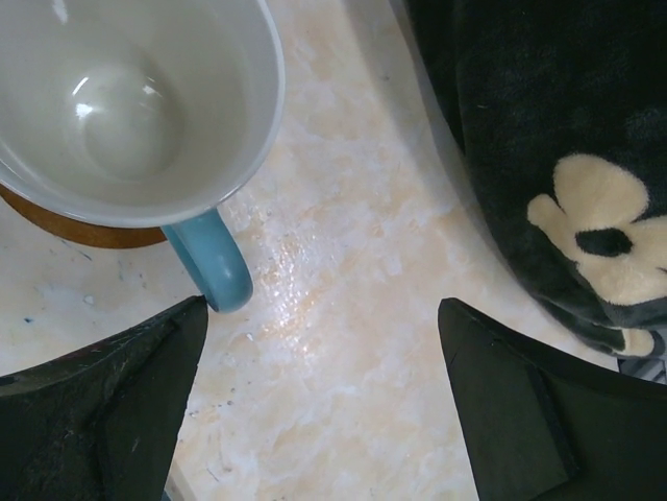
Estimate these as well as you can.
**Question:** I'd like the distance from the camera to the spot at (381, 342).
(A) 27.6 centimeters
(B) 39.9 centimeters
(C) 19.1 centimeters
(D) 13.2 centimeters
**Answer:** (A) 27.6 centimeters

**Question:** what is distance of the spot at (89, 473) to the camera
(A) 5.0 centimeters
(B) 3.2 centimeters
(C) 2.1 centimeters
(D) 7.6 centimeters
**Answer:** (D) 7.6 centimeters

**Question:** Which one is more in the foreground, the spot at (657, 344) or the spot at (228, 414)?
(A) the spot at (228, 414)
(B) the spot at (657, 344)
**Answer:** (A) the spot at (228, 414)

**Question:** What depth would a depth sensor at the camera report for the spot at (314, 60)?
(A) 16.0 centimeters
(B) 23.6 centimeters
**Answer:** (B) 23.6 centimeters

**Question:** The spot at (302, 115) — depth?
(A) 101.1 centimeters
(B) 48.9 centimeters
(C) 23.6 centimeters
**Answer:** (C) 23.6 centimeters

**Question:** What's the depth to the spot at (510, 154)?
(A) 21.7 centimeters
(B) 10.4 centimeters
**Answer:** (A) 21.7 centimeters

